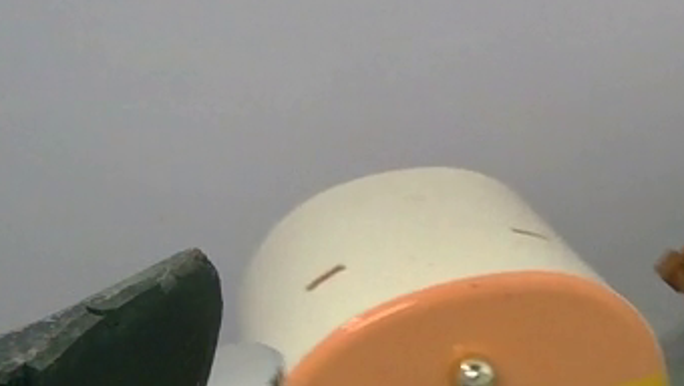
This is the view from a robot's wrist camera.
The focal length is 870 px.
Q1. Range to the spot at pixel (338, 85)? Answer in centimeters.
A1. 62.4 cm

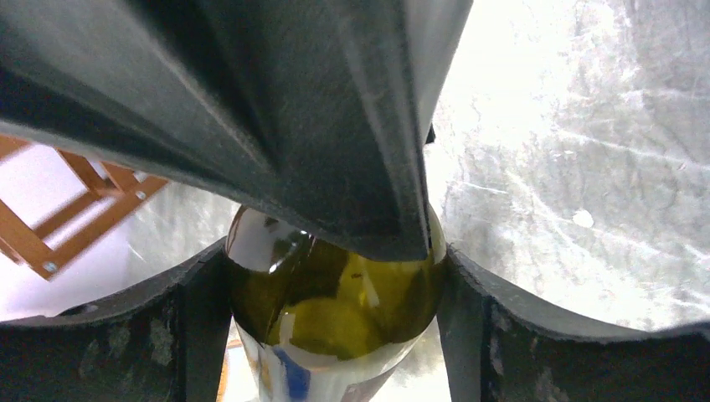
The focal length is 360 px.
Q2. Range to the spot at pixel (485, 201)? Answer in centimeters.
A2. 25.7 cm

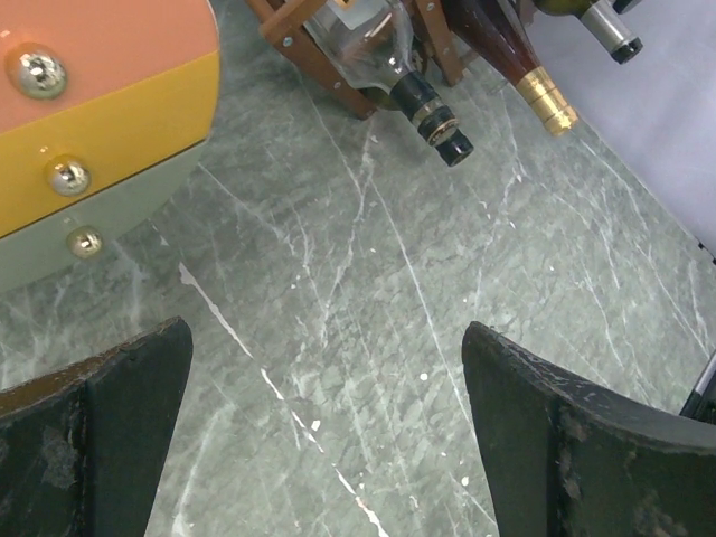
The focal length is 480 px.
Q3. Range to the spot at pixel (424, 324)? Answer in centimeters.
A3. 46.7 cm

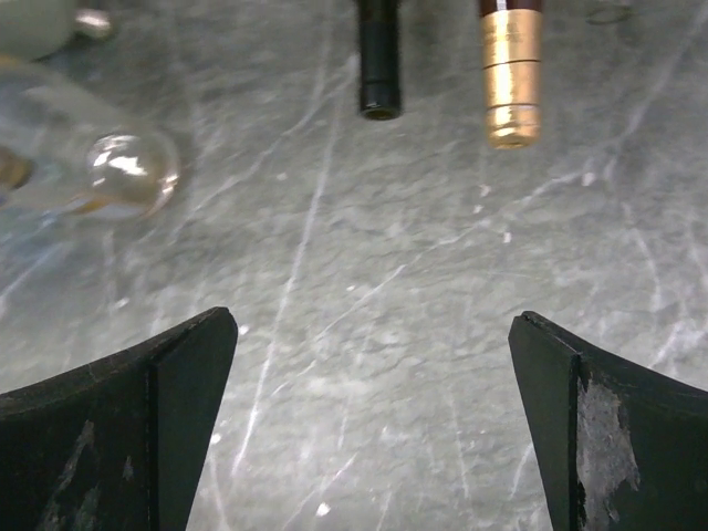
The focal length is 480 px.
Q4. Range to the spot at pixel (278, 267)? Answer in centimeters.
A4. 40.0 cm

